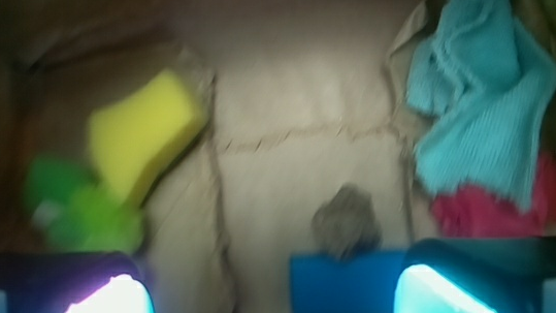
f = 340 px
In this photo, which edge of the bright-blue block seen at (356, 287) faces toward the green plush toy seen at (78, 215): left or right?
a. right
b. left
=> b
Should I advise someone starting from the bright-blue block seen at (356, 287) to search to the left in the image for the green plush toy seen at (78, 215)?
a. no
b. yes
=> b
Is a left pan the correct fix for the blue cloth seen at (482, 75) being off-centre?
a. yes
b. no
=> b
